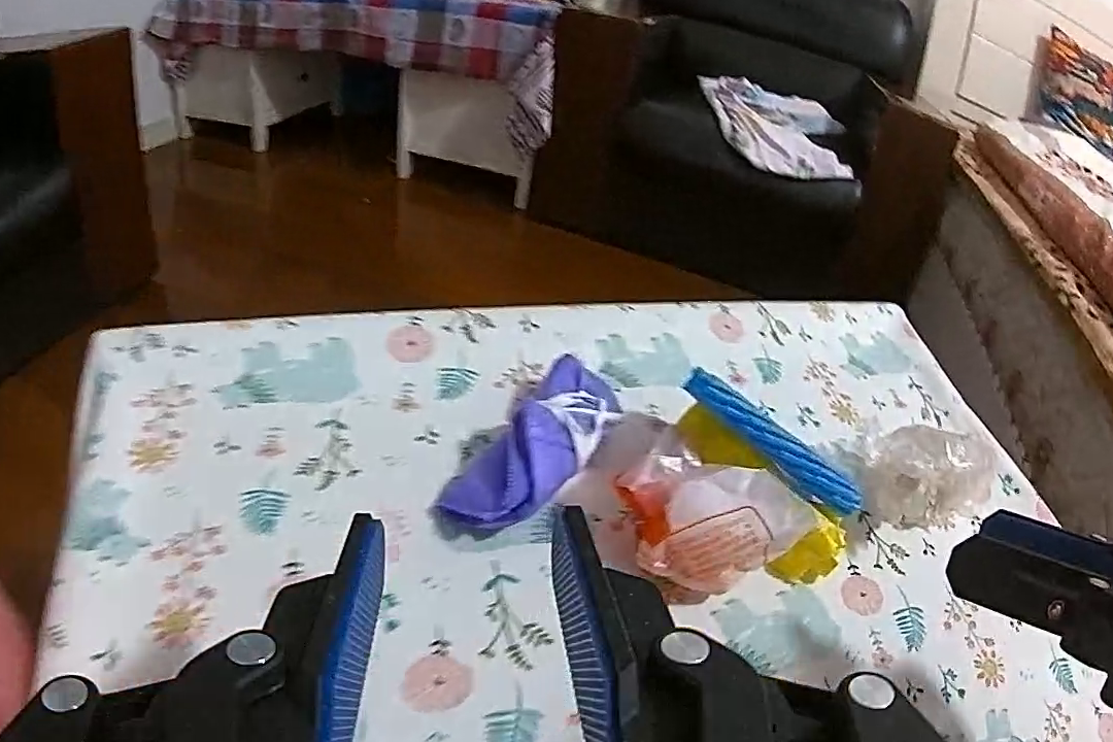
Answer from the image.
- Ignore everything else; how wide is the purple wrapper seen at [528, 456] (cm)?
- 3.4 cm.
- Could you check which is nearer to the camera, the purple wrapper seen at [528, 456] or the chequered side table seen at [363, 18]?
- The purple wrapper.
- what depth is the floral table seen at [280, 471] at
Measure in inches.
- 10.0 in.
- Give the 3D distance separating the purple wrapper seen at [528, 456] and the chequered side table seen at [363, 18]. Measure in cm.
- 151.8 cm.
